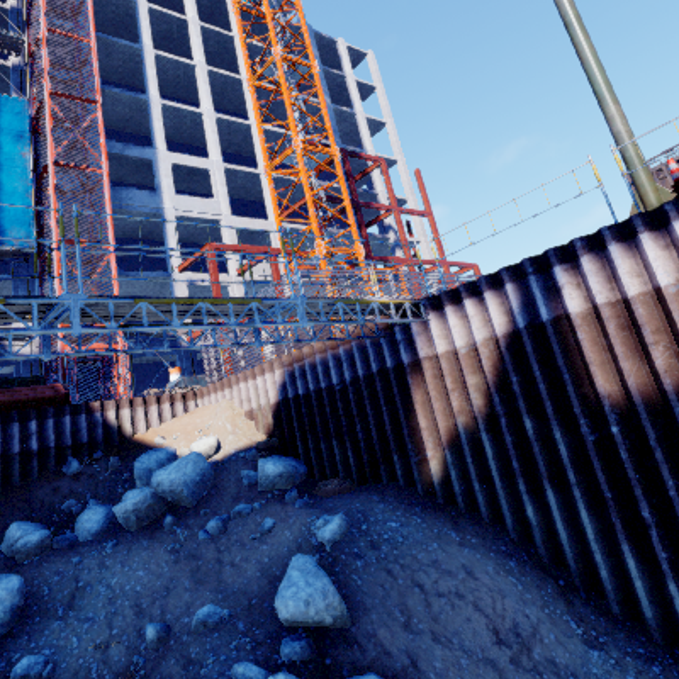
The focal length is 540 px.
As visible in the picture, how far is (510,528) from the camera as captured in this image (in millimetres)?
11428

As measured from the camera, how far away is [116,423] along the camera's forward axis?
59.4ft

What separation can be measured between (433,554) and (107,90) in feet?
102

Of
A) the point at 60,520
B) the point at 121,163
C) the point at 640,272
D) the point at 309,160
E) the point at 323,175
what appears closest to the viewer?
the point at 640,272

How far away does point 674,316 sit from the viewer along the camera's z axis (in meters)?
9.05

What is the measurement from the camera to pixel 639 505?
383 inches

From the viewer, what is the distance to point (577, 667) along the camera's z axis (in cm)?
947

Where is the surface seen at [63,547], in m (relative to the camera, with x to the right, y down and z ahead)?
(-6.99, 5.10, 13.95)

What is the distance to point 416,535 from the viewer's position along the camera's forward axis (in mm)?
11673

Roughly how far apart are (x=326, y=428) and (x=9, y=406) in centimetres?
976

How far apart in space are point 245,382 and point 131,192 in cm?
1723

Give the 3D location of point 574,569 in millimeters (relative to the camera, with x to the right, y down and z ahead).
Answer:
(3987, 3851, 10598)

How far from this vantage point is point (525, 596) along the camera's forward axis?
34.1 ft

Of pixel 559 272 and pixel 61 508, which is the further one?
pixel 61 508

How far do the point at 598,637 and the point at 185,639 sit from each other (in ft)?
22.3

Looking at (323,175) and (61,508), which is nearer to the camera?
(61,508)

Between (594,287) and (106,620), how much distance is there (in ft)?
36.3

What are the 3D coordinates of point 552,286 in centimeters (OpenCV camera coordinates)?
(391, -109, 1052)

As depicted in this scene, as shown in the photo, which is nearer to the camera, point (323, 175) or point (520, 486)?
point (520, 486)

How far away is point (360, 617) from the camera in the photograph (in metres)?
9.94

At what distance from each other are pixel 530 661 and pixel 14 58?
3314 centimetres

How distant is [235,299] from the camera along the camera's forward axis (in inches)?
352

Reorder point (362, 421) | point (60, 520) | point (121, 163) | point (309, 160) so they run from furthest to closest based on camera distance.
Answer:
point (121, 163) → point (309, 160) → point (60, 520) → point (362, 421)
